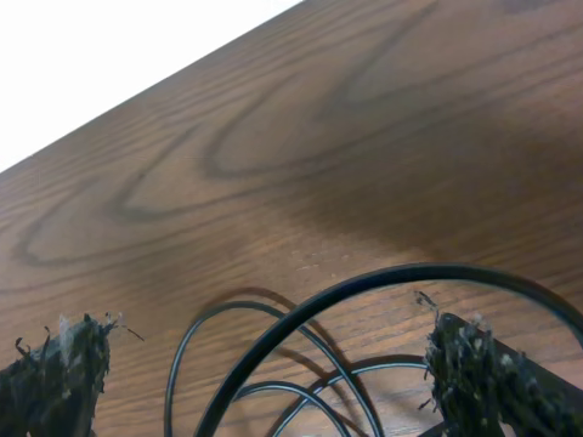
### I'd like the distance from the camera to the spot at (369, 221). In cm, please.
~26.2 cm.

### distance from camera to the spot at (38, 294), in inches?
~12.9 in.

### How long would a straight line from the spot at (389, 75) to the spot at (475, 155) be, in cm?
~8.4 cm.

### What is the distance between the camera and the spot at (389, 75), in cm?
~28.7 cm.

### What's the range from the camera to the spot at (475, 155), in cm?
~25.4 cm.

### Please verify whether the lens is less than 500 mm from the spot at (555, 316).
Yep.

